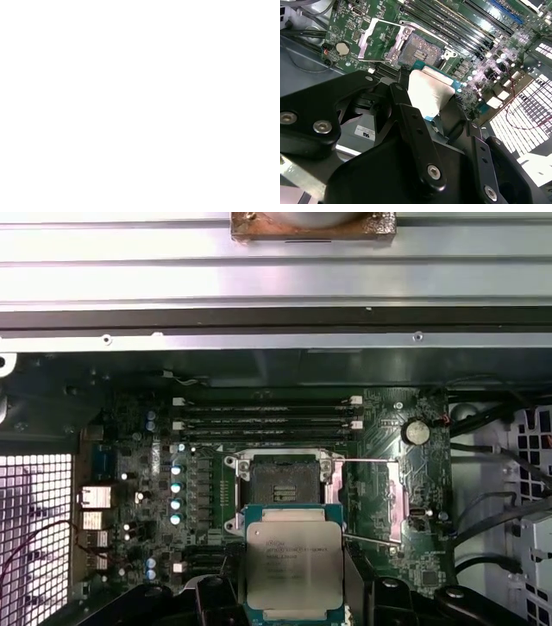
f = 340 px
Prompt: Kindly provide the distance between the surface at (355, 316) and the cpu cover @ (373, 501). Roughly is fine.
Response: About 19 cm

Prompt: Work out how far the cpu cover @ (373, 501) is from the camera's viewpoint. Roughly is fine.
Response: About 29 cm

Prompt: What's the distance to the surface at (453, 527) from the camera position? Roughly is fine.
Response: About 28 cm

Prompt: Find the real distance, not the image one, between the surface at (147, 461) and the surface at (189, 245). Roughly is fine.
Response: About 21 cm

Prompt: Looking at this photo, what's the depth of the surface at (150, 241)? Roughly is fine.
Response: About 33 cm

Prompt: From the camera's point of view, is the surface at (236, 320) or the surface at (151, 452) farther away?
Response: The surface at (151, 452)

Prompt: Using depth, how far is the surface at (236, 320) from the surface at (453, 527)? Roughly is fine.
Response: About 25 cm

